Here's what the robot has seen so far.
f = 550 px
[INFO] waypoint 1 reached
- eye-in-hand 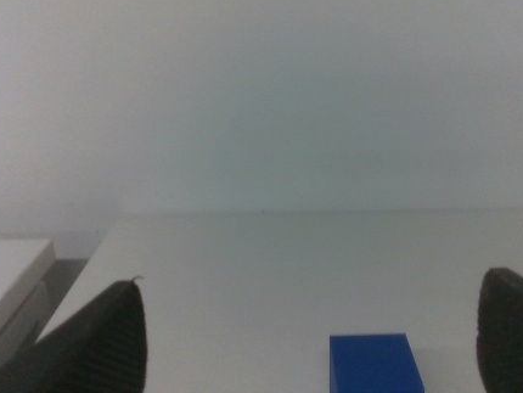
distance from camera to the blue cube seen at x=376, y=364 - 34 cm
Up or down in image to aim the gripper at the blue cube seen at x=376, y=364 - down
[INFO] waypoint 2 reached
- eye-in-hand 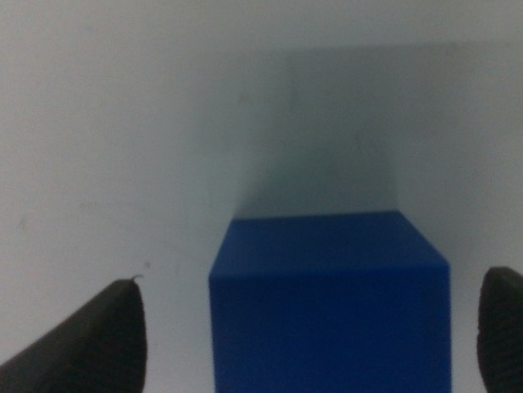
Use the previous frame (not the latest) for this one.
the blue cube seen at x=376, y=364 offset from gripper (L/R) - right 5 cm
